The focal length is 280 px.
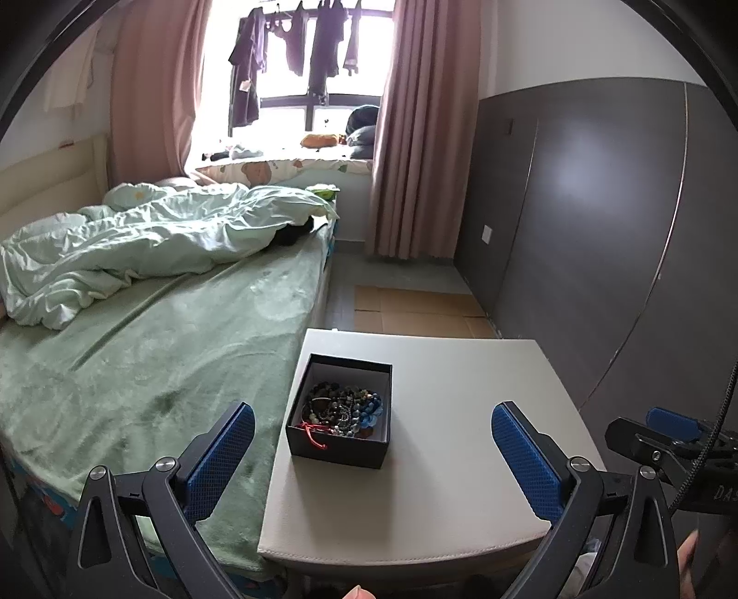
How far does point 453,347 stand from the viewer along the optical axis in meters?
0.472

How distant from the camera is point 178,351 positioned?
38.8 cm

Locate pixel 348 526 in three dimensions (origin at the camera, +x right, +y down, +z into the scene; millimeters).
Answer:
(-21, 200, 222)

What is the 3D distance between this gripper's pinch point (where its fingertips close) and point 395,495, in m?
0.197

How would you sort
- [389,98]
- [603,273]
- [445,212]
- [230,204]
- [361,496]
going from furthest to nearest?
[445,212] → [389,98] → [230,204] → [603,273] → [361,496]

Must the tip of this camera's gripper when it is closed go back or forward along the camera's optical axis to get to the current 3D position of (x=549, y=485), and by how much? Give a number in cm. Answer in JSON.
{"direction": "back", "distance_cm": 7.0}

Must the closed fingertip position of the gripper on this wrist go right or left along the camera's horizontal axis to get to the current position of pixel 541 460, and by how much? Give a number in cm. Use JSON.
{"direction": "right", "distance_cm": 5.3}

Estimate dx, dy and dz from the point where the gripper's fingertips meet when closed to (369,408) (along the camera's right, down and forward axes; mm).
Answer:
(-1, 64, 176)

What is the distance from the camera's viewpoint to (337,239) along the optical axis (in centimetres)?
183.8

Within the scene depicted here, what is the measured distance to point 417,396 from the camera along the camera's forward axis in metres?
0.378

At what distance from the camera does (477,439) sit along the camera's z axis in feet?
1.055

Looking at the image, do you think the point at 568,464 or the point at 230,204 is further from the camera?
the point at 230,204

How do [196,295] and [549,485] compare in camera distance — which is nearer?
[549,485]

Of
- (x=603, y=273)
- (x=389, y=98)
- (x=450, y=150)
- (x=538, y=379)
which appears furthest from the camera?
(x=450, y=150)

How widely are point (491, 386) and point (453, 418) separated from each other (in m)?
0.095

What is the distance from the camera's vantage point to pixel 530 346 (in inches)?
18.93

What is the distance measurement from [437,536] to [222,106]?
293.9 cm

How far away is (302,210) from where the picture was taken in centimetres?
81.5

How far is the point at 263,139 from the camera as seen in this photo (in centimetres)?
206.0

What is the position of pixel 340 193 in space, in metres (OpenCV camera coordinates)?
(-0.190, -0.798, 1.651)

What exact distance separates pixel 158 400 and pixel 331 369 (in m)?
0.257

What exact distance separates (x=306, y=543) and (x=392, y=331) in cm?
105.3

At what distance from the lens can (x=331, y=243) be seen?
1.205 metres

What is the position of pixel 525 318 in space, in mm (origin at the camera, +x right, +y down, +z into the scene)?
(629, -9, 1040)

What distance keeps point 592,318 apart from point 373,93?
251.9cm

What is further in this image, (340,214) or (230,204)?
(340,214)

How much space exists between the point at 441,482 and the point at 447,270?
66.02 inches
